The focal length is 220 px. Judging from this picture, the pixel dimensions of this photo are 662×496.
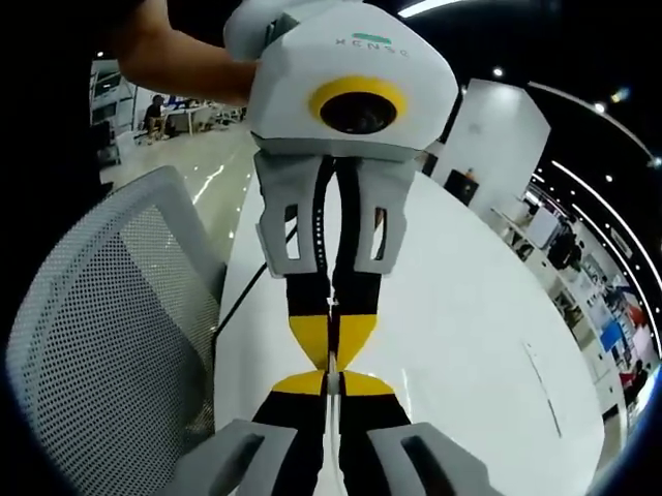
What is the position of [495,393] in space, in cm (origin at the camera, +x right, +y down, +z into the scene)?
(26.3, 20.7, 22.7)

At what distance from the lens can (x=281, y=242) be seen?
0.114 m

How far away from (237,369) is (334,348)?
0.394 feet

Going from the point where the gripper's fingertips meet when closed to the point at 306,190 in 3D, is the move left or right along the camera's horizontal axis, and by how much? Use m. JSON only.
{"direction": "left", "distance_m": 0.024}

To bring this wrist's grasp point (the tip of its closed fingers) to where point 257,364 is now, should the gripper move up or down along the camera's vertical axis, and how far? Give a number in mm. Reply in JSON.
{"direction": "down", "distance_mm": 46}

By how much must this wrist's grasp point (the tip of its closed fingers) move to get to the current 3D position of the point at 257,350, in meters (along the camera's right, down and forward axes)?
(-0.089, 0.036, 0.080)

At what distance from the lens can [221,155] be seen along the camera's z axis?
281.3 centimetres

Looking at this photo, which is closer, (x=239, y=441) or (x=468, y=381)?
(x=239, y=441)

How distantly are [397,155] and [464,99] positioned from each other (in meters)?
3.323

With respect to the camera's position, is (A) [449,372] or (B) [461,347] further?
(B) [461,347]

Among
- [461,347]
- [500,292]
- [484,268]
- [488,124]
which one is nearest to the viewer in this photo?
[461,347]

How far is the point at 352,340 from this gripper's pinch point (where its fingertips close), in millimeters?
8

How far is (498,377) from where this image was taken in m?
0.252

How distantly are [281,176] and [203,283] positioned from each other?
0.688 ft

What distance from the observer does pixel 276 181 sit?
103 millimetres

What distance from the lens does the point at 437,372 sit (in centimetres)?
24.3

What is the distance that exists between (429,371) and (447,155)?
2979mm

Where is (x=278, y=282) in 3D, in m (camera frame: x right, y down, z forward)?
(-0.070, 0.025, 0.288)

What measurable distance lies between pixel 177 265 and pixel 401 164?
0.813 feet

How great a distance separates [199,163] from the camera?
2409mm

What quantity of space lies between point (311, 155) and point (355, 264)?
0.062 m

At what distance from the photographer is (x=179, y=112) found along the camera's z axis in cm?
291.5

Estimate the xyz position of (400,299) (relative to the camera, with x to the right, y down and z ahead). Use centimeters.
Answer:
(11.2, 5.7, 33.5)

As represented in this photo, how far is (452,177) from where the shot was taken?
2.158 meters

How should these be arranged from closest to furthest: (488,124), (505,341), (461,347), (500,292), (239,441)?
(239,441) < (461,347) < (505,341) < (500,292) < (488,124)

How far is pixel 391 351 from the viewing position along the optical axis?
9.98 inches

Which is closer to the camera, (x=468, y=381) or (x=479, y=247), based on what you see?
(x=468, y=381)
